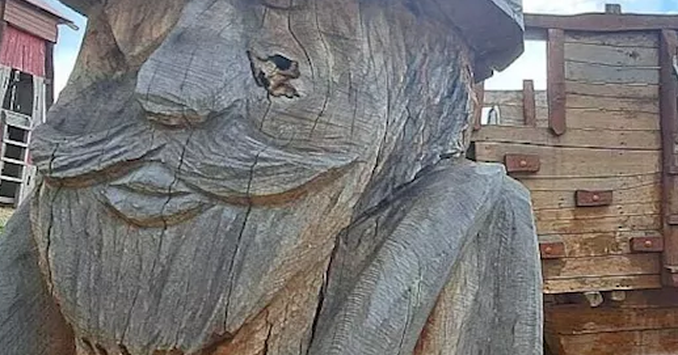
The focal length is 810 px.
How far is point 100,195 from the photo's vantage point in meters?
1.15

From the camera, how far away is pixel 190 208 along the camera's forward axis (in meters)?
1.11

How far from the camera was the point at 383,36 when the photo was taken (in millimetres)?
1332

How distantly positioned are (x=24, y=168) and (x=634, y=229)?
14.1 m

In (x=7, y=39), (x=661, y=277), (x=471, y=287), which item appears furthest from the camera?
(x=7, y=39)

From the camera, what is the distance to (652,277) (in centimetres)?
532

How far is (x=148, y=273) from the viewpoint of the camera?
43.8 inches

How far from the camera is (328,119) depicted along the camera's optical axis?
47.0 inches

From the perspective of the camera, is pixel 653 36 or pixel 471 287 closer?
pixel 471 287

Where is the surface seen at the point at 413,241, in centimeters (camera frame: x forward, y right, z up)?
(121, 11, -9)

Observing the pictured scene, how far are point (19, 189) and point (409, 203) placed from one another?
17633mm

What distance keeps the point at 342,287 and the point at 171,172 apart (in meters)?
0.31

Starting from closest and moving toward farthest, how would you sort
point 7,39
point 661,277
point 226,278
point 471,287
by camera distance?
point 226,278
point 471,287
point 661,277
point 7,39

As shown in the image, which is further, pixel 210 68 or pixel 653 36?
pixel 653 36

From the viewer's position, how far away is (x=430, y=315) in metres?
1.24

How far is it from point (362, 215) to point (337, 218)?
0.12 m

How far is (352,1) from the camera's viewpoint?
1299mm

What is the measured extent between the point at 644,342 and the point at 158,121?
520 centimetres

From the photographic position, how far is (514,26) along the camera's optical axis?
58.6 inches

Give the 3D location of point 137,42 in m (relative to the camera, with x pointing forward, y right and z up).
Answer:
(1.35, -0.31, 0.22)

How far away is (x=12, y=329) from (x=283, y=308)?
403 millimetres

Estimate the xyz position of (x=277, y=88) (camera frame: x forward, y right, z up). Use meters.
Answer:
(1.23, -0.09, 0.13)

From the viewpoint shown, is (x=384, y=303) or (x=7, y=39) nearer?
(x=384, y=303)
